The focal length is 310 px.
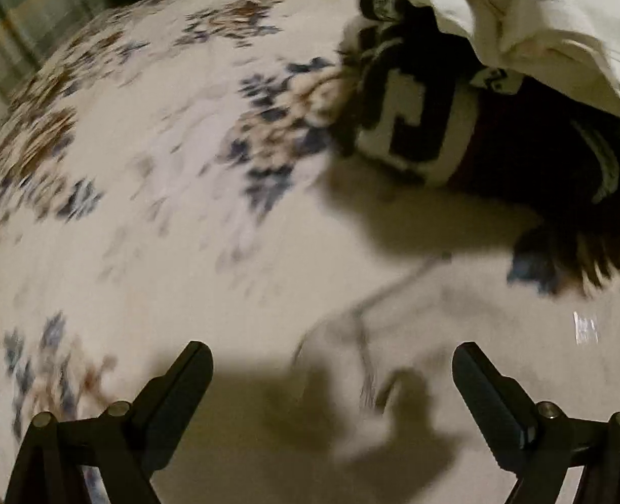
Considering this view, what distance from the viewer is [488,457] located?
13.3 cm

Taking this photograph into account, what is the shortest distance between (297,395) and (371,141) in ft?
0.569

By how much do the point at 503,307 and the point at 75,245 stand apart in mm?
375

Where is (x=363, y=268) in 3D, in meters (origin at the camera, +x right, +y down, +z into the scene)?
(0.035, 0.011, 0.199)

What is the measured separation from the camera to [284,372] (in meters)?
0.176

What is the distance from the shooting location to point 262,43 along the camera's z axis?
0.356 metres

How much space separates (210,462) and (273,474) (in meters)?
0.042

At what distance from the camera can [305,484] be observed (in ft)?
0.469

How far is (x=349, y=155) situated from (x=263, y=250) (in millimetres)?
105

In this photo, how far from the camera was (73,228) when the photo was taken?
0.253m

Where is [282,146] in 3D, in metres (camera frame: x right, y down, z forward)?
(-0.025, -0.093, 0.258)

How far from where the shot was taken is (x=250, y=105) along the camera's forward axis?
0.292m

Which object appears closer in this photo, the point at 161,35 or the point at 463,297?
the point at 463,297

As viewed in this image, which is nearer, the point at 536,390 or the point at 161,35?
the point at 536,390

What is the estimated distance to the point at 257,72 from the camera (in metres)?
0.321

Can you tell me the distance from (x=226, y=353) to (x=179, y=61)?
17.00 inches

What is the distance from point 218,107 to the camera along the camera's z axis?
300 mm

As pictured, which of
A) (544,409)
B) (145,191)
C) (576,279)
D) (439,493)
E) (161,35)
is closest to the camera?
(544,409)

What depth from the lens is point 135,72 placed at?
0.390 meters

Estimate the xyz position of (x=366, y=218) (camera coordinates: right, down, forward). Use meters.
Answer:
(0.041, -0.024, 0.215)

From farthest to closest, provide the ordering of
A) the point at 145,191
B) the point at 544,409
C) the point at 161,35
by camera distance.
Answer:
the point at 161,35, the point at 145,191, the point at 544,409

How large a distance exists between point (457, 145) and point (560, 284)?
0.417ft

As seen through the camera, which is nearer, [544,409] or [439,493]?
[544,409]
